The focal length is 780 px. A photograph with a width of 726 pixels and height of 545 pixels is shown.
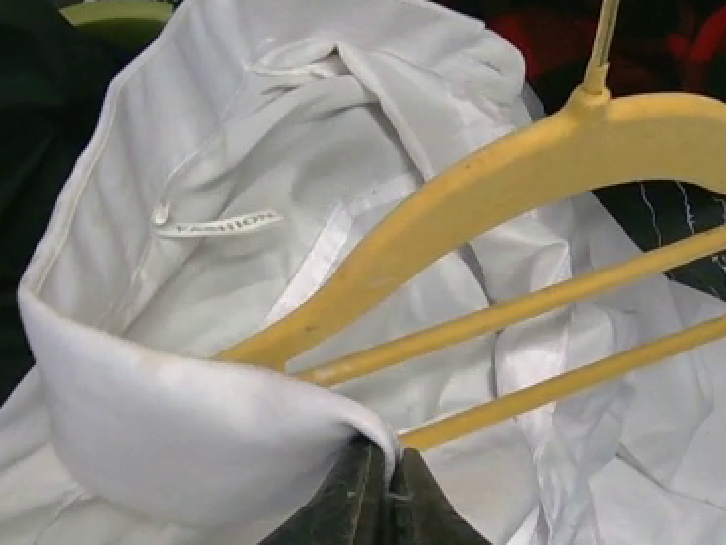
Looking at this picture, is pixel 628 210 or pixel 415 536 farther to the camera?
pixel 628 210

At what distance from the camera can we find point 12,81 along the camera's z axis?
274 mm

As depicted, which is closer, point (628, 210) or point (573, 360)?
point (573, 360)

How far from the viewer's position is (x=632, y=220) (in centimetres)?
51.6

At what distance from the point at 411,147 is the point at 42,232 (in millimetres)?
144

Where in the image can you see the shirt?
(275, 153)

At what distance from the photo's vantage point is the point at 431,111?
11.69 inches

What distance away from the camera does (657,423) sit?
1.550 ft

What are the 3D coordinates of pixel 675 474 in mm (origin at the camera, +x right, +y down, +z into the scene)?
(203, 131, 483)

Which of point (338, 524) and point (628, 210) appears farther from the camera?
point (628, 210)

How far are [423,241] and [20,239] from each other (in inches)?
7.68

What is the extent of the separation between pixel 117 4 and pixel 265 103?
9.1 cm

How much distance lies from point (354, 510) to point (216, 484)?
7.1cm

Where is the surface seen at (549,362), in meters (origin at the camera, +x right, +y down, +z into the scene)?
(0.077, 0.037, 0.314)

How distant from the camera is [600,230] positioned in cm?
46.8

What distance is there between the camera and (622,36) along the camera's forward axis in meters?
0.455

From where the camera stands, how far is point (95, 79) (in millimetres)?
287

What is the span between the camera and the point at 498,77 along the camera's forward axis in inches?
11.99
